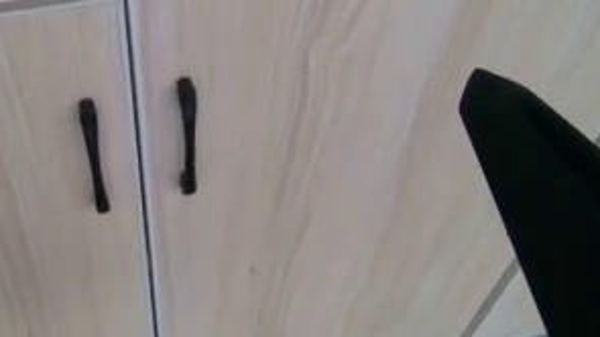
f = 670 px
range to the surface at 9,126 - 19.4 in
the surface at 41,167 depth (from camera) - 21.4 in
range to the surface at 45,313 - 28.0 in
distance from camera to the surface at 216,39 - 19.3 in
